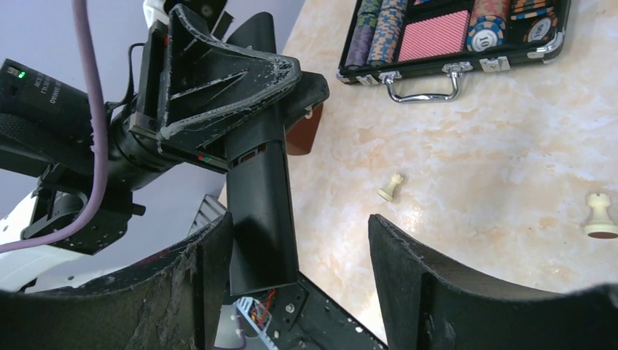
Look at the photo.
Along the optical axis, what's the offset from the spot at (256, 130) to the spot at (396, 98)? In cm, please. Digits only.
Answer: 30.4
Along the optical axis, what's the offset from the spot at (603, 106) to the spot at (377, 302)? In cm, please. Digits only.
Answer: 10.1
Along the optical axis, what's the offset from the spot at (487, 230) to the spot at (294, 176)? In cm, please. Digits only.
Answer: 23.6
Where along the depth axis is the spot at (162, 42), counting from the camera? In cm, please. Digits only.
Answer: 20.5
Distance from the spot at (162, 42) to the spot at (294, 176)? In cm, please. Digits only.
Answer: 39.4
Work out how far the spot at (487, 230) is from the spot at (396, 98). In cm, please. Digits only.
Answer: 22.0
